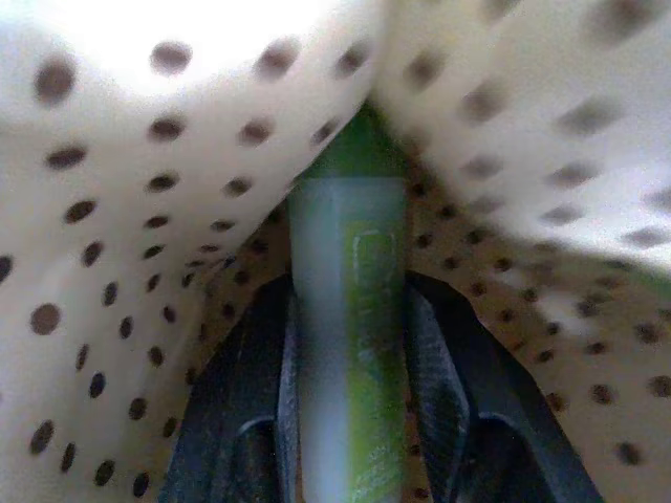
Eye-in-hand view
> How far is the bright green marker at [352, 211] from me, looking through this camera?
Somewhere near 7.7 centimetres.
> Please give distance of point [120, 389] from the bright green marker at [352, 211].
They're about 5.6 centimetres apart.
> What is the distance between the camera and point [319, 96]?
That's 6.1 centimetres.
> closer one? point [510, 279] / point [120, 389]
Point [120, 389] is nearer the lens.
> distance from camera to point [484, 205]?
Roughly 7.9 centimetres.
> How far is point [344, 247] from me, looking through this camera?
Somewhere near 7.9 centimetres.
